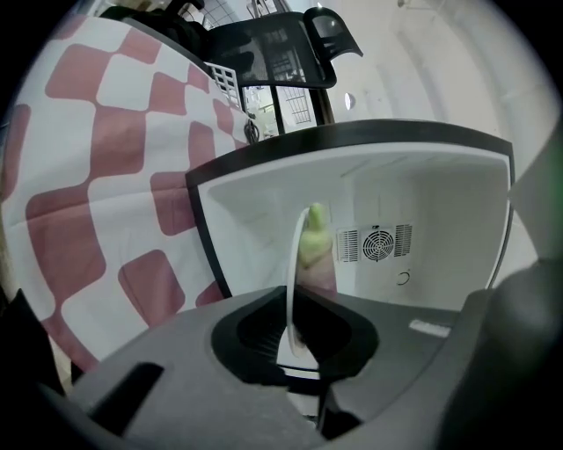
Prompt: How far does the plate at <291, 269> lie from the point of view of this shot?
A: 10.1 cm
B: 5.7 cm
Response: A: 10.1 cm

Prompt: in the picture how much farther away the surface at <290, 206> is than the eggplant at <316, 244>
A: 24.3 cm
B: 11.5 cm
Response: A: 24.3 cm

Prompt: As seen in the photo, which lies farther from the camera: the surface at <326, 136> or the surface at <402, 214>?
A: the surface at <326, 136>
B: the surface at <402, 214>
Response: B: the surface at <402, 214>

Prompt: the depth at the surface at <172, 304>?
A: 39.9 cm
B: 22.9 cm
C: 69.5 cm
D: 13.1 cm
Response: D: 13.1 cm

